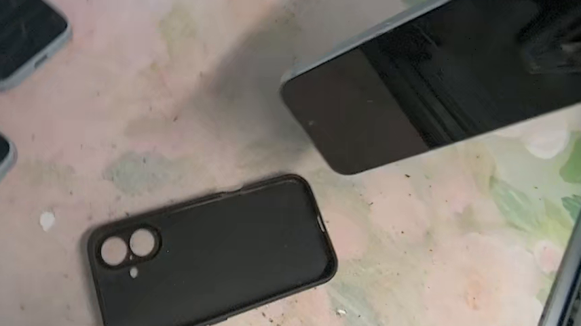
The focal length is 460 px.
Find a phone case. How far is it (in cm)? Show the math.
Location: (214, 258)
Opposite edges: (93, 296), (323, 222)
Size in the image = sqrt((323 - 93)^2 + (296 - 222)^2) = 242 px
True size ≈ 15.4 cm
Depth = focal length * true size / size in the image = 460 * 15.4 / 242 = 29.3 cm
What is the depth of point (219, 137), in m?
0.327
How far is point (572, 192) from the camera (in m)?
0.366
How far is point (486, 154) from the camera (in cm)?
36.3
